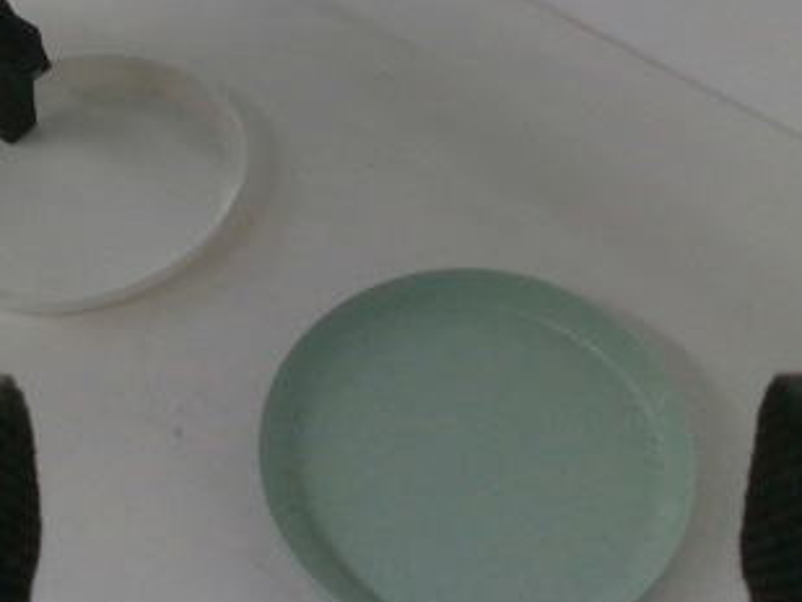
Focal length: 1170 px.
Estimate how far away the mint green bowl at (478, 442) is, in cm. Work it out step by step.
True size ~ 18.8 cm
Edge pixels: (260, 445), (691, 445)
Size in pixels = 691 - 260 = 431 px
Depth = focal length * true size / size in pixels = 1170 * 18.8 / 431 = 51.0 cm
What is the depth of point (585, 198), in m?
0.64
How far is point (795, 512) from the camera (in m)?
0.11
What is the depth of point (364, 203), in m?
0.64
